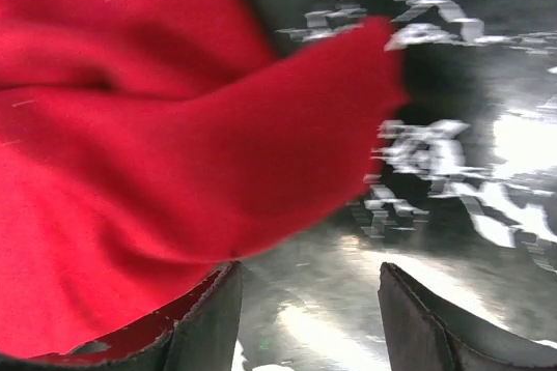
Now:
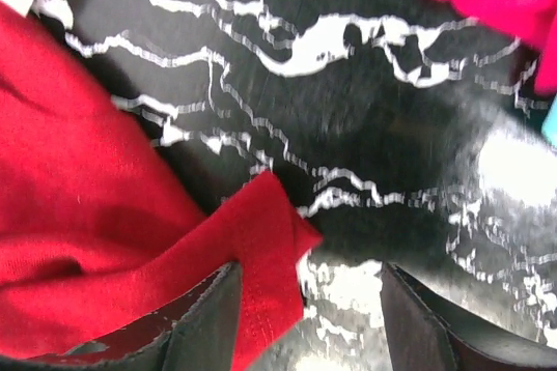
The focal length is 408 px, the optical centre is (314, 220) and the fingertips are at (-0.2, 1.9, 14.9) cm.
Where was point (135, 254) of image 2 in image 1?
[181, 81]
